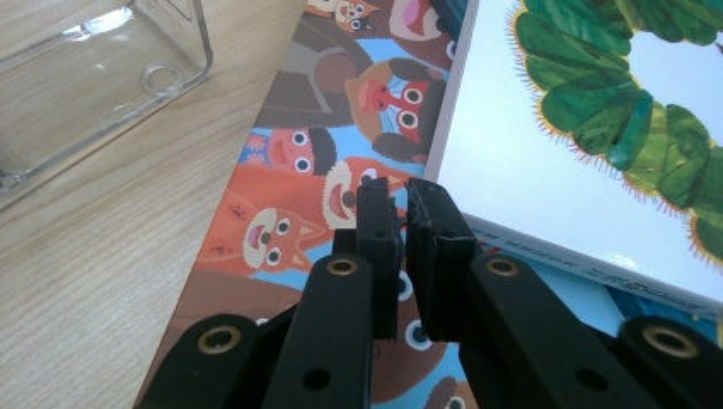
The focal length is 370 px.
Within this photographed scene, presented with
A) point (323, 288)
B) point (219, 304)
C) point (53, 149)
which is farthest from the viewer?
point (53, 149)

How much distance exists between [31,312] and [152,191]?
0.164 ft

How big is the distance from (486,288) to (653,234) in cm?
8.0

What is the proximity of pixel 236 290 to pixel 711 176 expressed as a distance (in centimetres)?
15.5

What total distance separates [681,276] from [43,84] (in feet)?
0.733

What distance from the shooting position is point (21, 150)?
0.419ft

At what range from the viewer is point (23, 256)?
118 mm

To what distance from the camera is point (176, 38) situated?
0.153m

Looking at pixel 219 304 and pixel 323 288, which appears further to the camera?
pixel 219 304

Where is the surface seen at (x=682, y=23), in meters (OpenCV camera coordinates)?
(0.126, -0.071, 0.145)

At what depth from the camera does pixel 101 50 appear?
145 mm

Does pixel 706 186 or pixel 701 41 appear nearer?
pixel 706 186

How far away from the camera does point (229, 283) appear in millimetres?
107

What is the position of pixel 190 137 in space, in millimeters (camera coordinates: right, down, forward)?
(-65, -26, 140)

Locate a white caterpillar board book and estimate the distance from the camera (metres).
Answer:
(597, 128), 0.119 metres

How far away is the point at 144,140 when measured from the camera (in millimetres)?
137

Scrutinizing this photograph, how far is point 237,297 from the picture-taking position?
106mm

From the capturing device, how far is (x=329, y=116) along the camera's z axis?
130 mm
